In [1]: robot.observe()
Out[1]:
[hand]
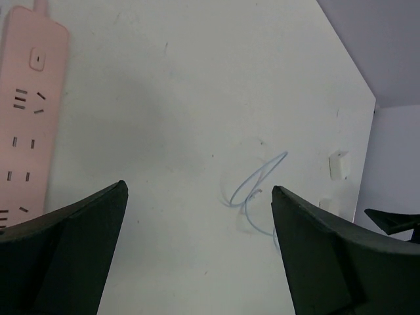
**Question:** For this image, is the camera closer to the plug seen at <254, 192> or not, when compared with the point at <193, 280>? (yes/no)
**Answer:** No

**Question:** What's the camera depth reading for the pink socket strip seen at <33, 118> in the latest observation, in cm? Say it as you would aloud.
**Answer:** Twenty-one centimetres

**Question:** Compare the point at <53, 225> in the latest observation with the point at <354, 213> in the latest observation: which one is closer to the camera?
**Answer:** The point at <53, 225> in the latest observation

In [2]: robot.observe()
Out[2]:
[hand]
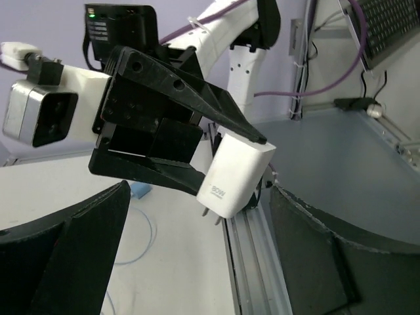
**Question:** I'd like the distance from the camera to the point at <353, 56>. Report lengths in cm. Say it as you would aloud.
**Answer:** Ninety centimetres

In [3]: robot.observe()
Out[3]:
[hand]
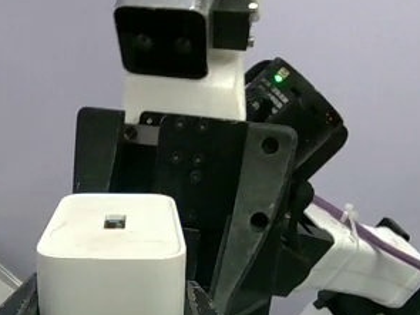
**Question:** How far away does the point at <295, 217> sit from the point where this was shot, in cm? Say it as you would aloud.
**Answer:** Thirty-six centimetres

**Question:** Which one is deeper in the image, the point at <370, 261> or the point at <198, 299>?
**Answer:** The point at <370, 261>

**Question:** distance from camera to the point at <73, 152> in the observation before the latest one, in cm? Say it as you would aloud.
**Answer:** Eighty-nine centimetres

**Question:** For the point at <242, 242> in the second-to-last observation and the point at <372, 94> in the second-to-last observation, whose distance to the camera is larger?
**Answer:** The point at <372, 94> in the second-to-last observation

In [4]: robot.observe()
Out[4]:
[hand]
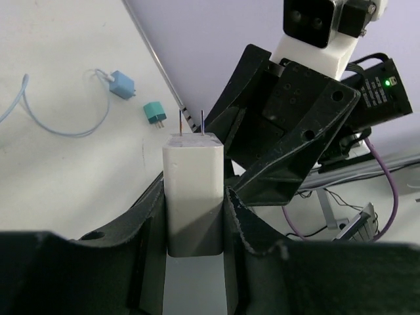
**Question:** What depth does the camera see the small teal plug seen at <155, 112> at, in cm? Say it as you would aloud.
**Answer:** Fifty-nine centimetres

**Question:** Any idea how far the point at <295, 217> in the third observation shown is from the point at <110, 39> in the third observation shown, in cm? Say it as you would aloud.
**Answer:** Fifty-three centimetres

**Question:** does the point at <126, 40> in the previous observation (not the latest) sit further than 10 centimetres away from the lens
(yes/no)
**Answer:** Yes

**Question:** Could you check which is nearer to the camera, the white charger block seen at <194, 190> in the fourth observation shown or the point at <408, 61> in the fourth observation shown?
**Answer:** The white charger block seen at <194, 190> in the fourth observation shown

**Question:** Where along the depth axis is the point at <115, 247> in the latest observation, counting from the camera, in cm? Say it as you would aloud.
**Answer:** Three centimetres

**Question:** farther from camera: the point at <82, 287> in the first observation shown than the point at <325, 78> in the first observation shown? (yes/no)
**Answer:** No

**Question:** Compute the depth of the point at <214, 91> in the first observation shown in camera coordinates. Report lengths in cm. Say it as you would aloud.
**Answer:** Thirty-eight centimetres

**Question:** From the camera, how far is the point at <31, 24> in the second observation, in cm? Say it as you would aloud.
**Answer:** Sixty-six centimetres

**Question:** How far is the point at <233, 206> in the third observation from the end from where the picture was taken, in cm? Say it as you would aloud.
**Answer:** Eighteen centimetres

